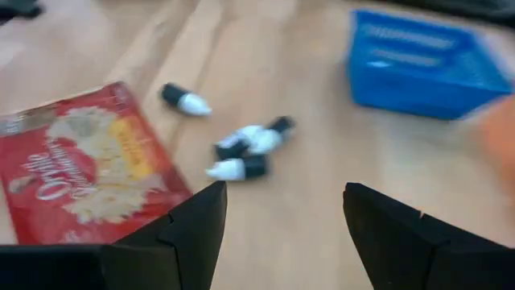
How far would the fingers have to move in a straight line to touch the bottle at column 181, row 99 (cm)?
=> 16.3
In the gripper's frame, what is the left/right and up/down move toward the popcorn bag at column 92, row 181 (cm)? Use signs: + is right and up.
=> [-12.4, -2.8]
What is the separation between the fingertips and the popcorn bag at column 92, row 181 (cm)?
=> 14.1
